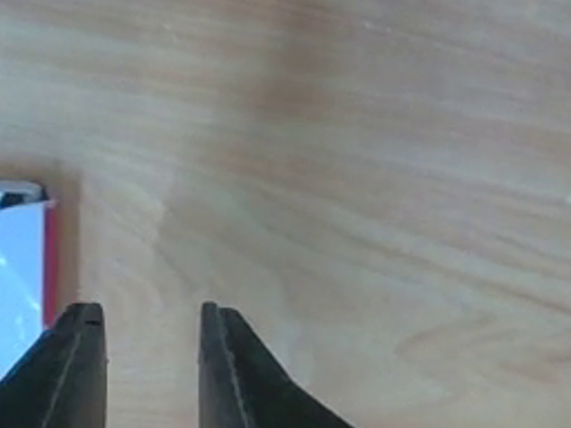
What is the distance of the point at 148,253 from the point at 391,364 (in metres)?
0.050

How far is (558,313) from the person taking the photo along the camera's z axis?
180 millimetres

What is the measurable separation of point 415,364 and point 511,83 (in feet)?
0.179

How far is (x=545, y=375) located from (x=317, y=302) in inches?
1.75

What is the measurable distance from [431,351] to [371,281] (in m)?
0.018

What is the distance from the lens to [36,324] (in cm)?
16.8

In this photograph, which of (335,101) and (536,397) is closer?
(335,101)

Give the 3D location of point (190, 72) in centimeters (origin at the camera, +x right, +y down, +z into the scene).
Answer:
(-1.6, -2.4, 16.2)

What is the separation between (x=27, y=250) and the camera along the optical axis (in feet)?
0.537

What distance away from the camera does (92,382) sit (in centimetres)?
12.6

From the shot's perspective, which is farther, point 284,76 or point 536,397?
point 536,397

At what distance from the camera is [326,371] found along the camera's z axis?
18.4 cm

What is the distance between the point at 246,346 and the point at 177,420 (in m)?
0.071

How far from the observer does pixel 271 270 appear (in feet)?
0.578

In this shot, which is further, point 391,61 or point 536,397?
point 536,397

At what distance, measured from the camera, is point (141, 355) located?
18.2cm

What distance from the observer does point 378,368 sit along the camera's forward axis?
0.184 meters

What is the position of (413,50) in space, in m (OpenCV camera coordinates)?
(0.021, -0.027, 0.163)

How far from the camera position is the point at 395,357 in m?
0.183

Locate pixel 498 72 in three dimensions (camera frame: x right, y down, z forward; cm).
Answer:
(3.4, -2.3, 16.4)

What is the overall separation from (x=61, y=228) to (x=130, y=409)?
40mm
